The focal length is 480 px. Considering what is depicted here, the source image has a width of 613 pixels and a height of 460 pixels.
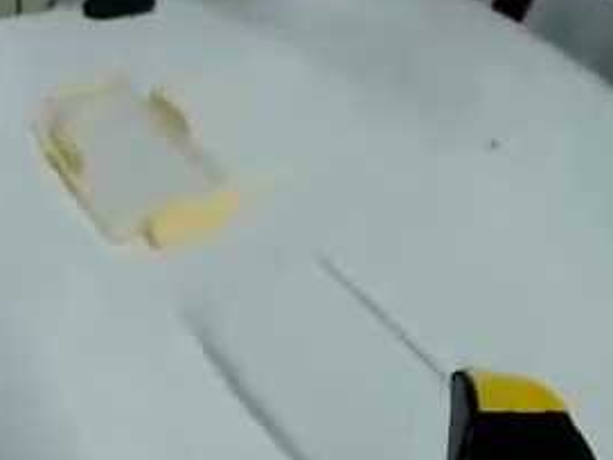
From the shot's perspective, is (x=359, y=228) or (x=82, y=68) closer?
(x=359, y=228)

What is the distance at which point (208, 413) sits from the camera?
241 millimetres

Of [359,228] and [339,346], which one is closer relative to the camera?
[339,346]

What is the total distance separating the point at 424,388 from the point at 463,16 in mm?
807

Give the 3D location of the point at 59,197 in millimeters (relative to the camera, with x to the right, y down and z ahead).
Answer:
(-178, -21, 313)

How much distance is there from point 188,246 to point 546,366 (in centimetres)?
27.8

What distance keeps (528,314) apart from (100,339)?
1.010 ft

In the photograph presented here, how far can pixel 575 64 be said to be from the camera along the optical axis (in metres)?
0.86

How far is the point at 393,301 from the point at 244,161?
167 mm

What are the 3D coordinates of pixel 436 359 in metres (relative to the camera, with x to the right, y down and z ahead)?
(0.088, 0.086, 0.301)

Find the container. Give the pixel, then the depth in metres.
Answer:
(131, 163), 0.354 metres

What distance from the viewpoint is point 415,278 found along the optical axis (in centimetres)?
34.6

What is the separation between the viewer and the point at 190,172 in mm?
363

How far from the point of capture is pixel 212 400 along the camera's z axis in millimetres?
247

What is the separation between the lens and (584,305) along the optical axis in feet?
1.21

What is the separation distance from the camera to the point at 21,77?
15.78 inches

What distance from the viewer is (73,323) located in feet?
0.83

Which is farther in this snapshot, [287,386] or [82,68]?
[82,68]
